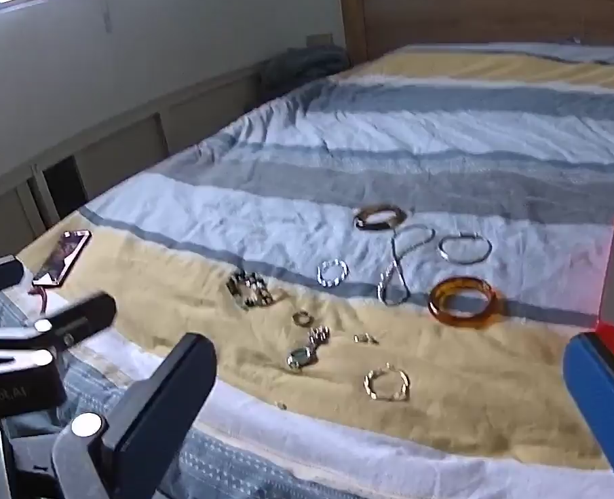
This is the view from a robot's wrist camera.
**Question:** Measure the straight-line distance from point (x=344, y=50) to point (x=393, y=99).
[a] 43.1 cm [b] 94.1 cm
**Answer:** [b]

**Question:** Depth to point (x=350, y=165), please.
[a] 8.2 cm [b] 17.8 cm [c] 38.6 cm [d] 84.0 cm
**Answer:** [d]

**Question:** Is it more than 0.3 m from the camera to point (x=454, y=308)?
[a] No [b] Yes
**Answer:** [b]

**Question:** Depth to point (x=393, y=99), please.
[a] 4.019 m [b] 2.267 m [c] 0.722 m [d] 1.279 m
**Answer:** [d]

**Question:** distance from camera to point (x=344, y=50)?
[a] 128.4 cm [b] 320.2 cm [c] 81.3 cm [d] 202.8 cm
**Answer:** [d]

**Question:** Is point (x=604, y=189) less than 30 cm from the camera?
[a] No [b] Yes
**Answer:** [a]

